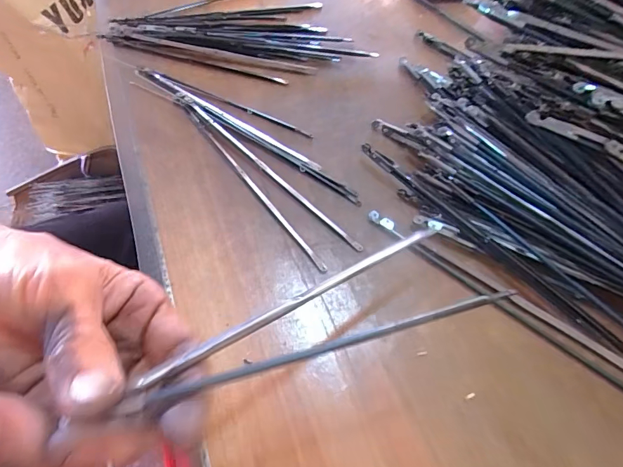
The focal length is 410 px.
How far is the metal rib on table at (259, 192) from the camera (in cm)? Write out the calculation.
Edge pixels: (184, 105), (325, 273)
Actual span: about 15.9 cm
Span in the image = sqrt((325 - 184)^2 + (273 - 105)^2) = 219 px
Distance from the camera = focal length * actual span / span in the image = 410 * 15.9 / 219 = 29.8 cm
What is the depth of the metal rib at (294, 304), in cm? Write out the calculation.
Edge pixels: (125, 392), (436, 229)
Actual span: about 15.8 cm
Span in the image = sqrt((436 - 125)^2 + (392 - 229)^2) = 351 px
Distance from the camera = focal length * actual span / span in the image = 410 * 15.8 / 351 = 18.5 cm
